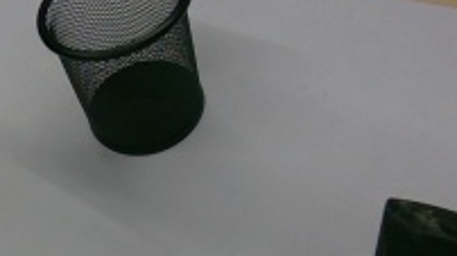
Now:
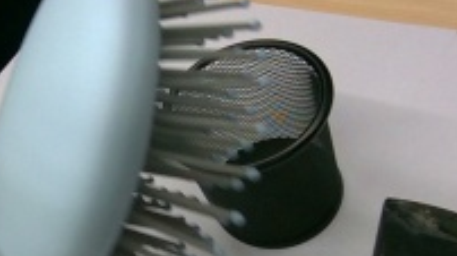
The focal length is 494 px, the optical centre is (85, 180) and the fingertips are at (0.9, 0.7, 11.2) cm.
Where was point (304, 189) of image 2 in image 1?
[169, 105]
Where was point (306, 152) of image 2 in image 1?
[174, 72]
